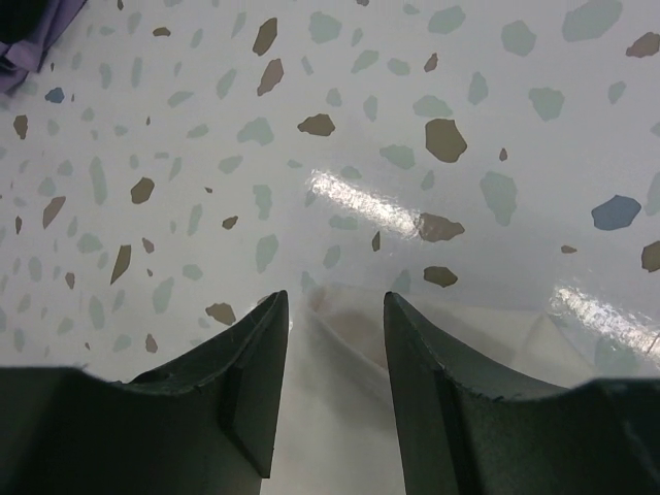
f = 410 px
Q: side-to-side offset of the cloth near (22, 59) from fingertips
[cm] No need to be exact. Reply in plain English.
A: I need to move sideways to line up with the cloth near (22, 59), and the move is 21 centimeters to the left.
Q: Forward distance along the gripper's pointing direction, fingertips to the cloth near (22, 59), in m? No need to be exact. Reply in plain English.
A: Depth-wise, along the approach, the cloth near (22, 59) lies in front of the fingers by 0.19 meters.
